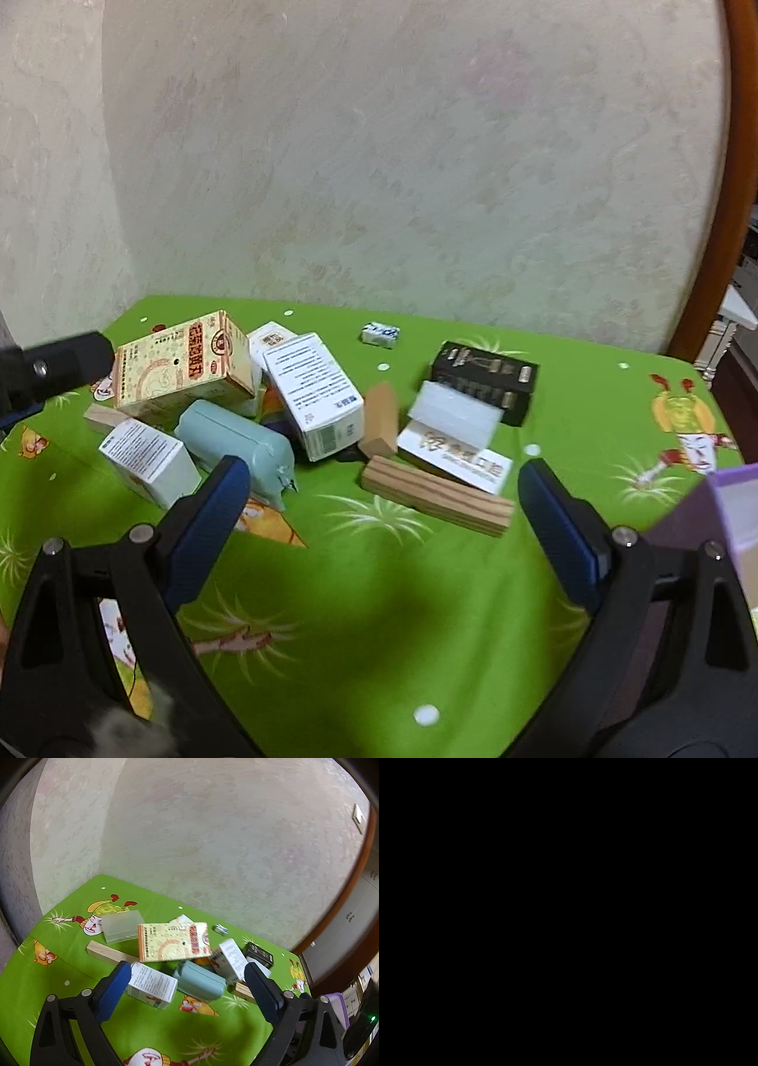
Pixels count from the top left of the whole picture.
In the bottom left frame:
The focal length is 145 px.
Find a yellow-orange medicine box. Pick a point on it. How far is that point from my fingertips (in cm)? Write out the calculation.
Where the fingertips would meet: pixel (187, 958), depth ≈ 13.1 cm
Yellow-orange medicine box: pixel (173, 943), depth ≈ 18.9 cm
Ahead = object depth − fingertip depth = 18.9 − 13.1 = 5.8 cm
Right of the fingertips ≈ -1.9 cm
Down from the fingertips ≈ -0.5 cm
Distance = √(ahead² + right² + down²) = √(5.8² + (-1.9)² + (-0.5)²) = 6.1 cm
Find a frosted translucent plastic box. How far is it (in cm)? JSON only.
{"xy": [121, 928], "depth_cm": 23.8}
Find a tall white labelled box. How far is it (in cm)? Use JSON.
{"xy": [232, 962], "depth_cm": 21.1}
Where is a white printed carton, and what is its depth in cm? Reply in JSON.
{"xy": [154, 985], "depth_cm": 17.2}
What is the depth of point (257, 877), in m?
0.337
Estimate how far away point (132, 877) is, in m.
0.381
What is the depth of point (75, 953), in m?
0.186
